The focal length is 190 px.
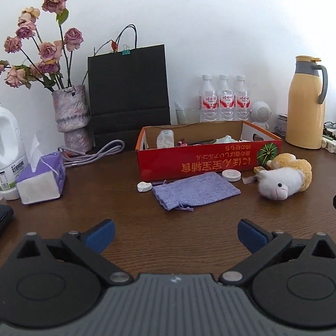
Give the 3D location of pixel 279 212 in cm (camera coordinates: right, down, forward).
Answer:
(18.1, 7.2, 27.0)

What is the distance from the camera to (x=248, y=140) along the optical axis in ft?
1.86

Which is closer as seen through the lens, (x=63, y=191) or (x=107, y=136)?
(x=63, y=191)

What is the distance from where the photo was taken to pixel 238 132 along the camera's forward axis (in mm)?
606

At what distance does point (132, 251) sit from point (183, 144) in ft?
1.32

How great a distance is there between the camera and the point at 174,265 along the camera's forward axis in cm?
20.9

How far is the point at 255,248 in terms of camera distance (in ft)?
0.32

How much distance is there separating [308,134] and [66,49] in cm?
82.2

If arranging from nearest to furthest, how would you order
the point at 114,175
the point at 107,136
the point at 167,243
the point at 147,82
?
the point at 167,243 < the point at 114,175 < the point at 147,82 < the point at 107,136

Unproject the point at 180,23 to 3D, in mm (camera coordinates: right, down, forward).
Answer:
(40, -526, 558)

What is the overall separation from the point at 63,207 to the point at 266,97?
0.78 m

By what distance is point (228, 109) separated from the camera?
0.64 m

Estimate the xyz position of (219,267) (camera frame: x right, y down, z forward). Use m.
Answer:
(0.060, 0.116, 0.198)

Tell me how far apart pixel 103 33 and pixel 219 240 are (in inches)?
29.38

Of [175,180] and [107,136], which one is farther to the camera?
[107,136]

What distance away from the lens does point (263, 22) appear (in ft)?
1.77

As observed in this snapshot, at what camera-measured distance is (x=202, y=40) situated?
58.6cm

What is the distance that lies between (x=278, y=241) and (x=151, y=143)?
0.55m

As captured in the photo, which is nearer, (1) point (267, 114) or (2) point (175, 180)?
(2) point (175, 180)

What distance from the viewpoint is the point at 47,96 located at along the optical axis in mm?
627

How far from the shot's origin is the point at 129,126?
0.60m

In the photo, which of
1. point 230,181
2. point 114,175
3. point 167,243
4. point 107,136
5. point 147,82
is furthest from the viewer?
point 107,136

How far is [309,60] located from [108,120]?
2.258ft
